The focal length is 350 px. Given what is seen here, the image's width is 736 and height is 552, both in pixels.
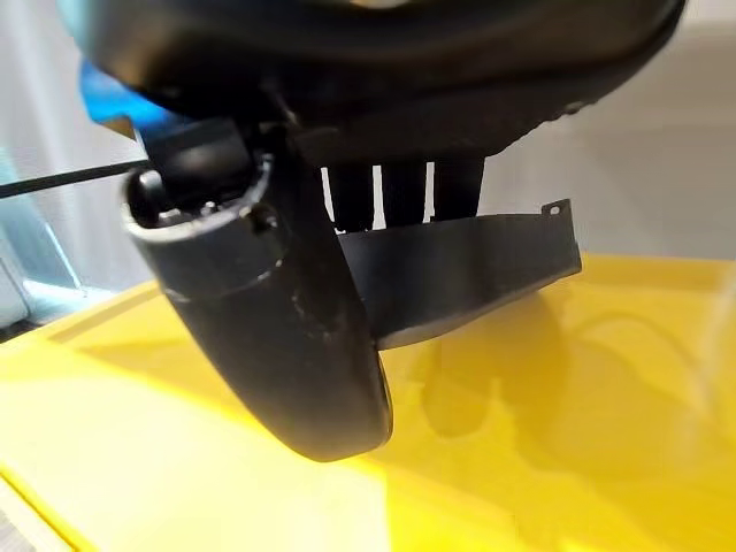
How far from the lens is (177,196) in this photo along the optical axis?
0.055 metres

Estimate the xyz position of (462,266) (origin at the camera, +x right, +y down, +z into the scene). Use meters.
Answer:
(0.031, -0.006, 0.109)

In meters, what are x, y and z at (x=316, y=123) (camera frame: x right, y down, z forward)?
(-0.009, -0.029, 0.061)

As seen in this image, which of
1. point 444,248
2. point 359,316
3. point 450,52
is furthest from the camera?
point 444,248

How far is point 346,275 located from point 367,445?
41mm

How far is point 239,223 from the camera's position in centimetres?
4.9

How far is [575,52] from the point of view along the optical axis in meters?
0.051

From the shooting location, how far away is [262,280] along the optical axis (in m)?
0.054

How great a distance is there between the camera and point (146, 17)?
3.9 cm

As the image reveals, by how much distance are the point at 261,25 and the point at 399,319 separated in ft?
0.223

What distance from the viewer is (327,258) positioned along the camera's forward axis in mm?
64

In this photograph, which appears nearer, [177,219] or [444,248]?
[177,219]

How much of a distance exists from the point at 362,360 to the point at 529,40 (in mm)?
60

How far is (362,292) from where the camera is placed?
92 millimetres

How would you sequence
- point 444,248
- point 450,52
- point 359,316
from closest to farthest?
point 450,52
point 359,316
point 444,248

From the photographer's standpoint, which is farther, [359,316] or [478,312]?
[478,312]

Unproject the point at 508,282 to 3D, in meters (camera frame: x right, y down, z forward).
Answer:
(0.050, -0.001, 0.120)

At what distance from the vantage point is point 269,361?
0.201 ft

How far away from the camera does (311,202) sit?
6.3 centimetres

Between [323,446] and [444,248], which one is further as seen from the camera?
[444,248]

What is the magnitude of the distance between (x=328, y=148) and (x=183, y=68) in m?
0.028
